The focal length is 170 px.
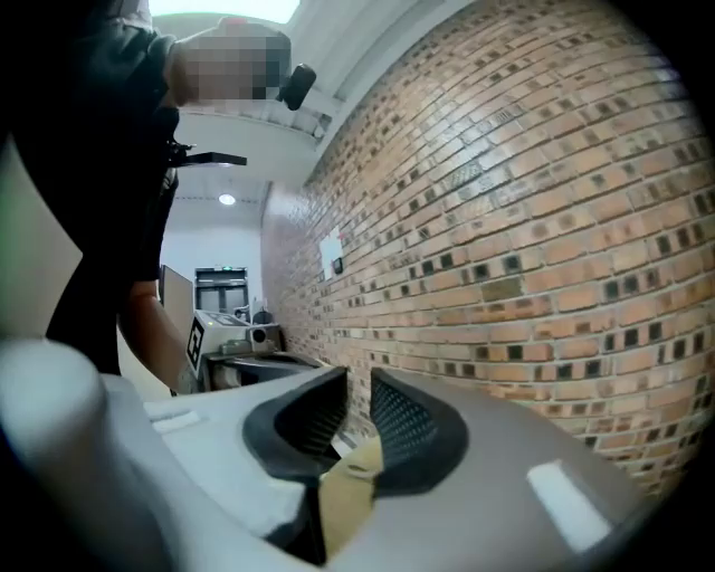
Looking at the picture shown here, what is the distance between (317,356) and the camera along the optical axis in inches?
59.04

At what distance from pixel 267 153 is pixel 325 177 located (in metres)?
0.643

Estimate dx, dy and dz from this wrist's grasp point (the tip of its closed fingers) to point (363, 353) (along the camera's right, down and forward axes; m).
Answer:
(0.038, 0.331, 0.817)

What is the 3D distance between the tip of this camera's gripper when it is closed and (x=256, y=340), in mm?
152

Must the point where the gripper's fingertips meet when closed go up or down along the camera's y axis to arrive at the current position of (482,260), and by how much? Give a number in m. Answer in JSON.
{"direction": "up", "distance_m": 0.128}

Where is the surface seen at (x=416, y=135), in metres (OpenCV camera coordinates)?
(0.244, -0.635, 0.548)

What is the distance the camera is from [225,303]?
463.8 centimetres

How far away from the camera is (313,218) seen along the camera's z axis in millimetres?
1422

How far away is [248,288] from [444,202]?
5.941 metres

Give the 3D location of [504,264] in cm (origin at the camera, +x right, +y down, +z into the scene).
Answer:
(40.3, -6.1, 37.7)

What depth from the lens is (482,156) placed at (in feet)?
1.229

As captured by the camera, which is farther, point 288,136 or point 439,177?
point 288,136

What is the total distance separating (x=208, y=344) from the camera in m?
0.146

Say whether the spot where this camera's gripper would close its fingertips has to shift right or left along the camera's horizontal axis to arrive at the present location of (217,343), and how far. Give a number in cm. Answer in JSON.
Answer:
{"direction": "left", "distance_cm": 15.4}

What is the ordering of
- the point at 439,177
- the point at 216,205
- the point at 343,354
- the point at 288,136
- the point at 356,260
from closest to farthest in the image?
the point at 439,177 < the point at 356,260 < the point at 343,354 < the point at 288,136 < the point at 216,205

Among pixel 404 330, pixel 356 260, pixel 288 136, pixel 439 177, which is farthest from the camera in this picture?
pixel 288 136

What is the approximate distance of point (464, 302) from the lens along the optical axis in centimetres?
48.0

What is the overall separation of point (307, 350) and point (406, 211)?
165.5 cm

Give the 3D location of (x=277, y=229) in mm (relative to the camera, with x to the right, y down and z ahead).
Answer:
(-1473, -1040, 2827)

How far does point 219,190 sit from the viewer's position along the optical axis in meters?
4.204

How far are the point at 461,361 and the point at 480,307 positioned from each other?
0.631ft

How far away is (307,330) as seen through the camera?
1.678m

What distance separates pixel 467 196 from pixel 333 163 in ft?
3.526

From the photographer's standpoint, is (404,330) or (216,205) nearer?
(404,330)

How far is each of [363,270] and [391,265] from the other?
7.86 inches

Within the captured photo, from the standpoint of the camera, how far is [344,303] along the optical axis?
1.052 m
